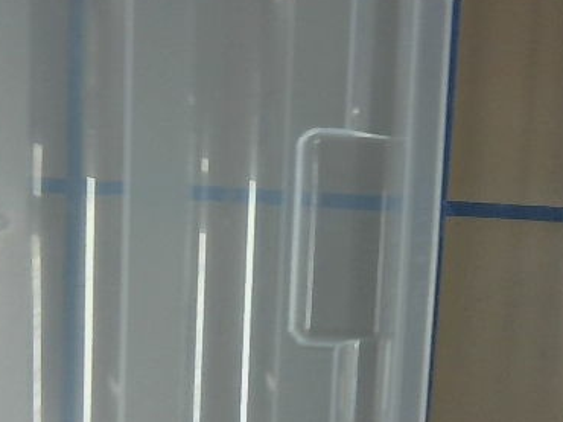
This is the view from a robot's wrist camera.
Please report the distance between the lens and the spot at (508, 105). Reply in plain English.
It's 0.457 metres away.
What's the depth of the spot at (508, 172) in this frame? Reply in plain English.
Its depth is about 0.462 metres.
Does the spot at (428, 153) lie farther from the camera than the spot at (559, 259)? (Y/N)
N
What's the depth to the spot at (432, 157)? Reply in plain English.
0.289 metres or so.
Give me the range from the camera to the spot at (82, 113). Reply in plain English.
Approximately 0.450 metres.
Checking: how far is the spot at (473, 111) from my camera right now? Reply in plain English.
About 0.457 metres.
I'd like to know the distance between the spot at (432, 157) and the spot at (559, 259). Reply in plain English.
Close to 0.226 metres.
